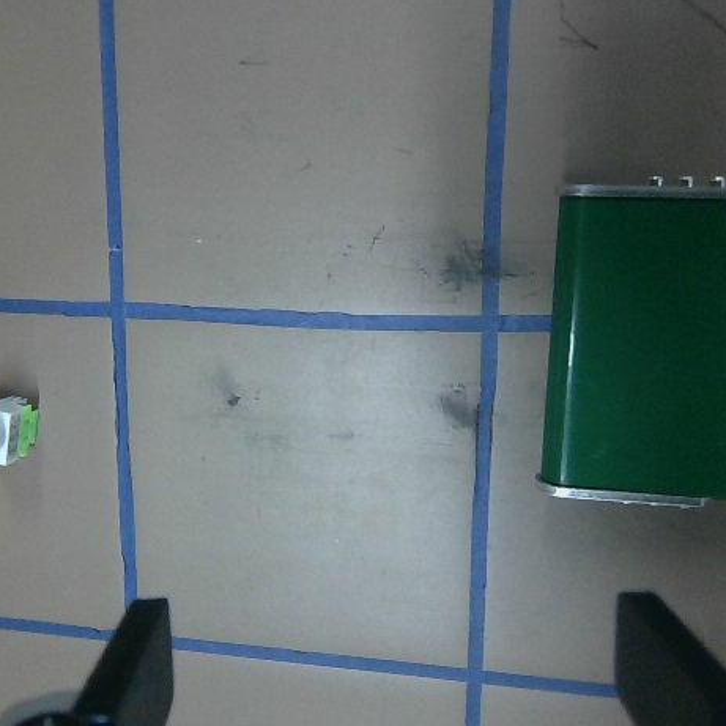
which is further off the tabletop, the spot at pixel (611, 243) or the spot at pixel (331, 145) the spot at pixel (611, 243)
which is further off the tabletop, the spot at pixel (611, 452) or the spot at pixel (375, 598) the spot at pixel (611, 452)
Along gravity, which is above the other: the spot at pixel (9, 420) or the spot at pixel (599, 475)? the spot at pixel (599, 475)
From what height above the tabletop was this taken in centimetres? 45.2 cm
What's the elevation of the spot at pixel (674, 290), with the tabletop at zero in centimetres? 7.1 cm
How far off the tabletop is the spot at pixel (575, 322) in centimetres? 7.1 cm
